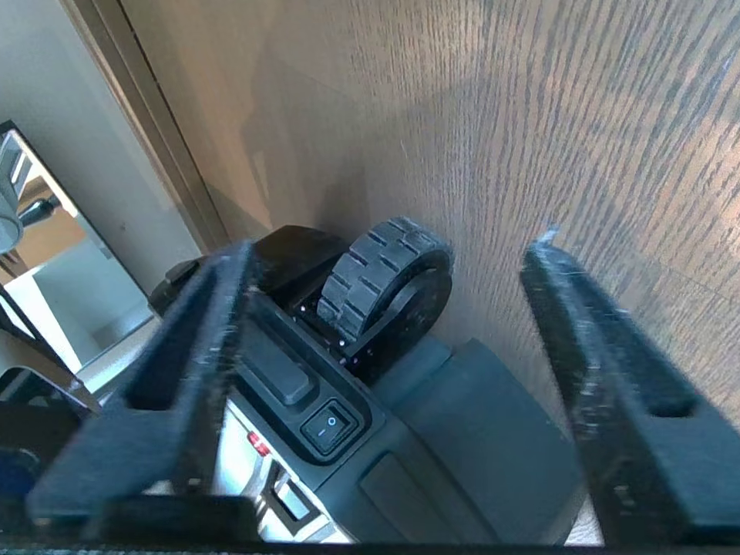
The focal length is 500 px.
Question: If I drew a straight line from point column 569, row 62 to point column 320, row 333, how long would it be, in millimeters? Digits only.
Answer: 266

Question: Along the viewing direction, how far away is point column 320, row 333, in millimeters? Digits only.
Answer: 419

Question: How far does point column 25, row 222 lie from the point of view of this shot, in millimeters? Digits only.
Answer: 751

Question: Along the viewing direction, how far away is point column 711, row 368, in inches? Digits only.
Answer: 13.0

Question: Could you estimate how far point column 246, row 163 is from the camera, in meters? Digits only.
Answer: 0.752

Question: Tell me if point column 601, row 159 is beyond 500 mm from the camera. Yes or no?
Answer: no

